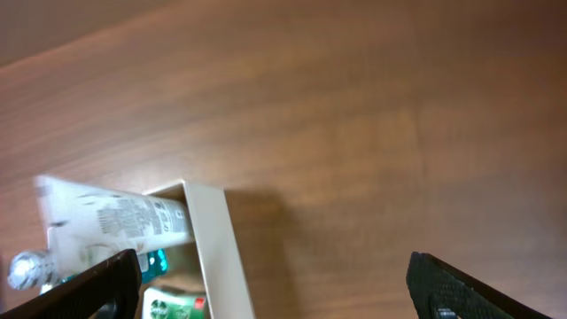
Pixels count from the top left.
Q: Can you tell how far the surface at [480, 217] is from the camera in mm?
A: 317 millimetres
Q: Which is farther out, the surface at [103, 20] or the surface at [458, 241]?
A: the surface at [103, 20]
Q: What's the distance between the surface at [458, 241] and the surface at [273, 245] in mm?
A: 214 millimetres
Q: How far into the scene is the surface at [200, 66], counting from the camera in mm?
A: 448 millimetres
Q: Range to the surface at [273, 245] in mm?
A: 366 millimetres
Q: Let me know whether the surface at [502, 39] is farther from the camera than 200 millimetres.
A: yes
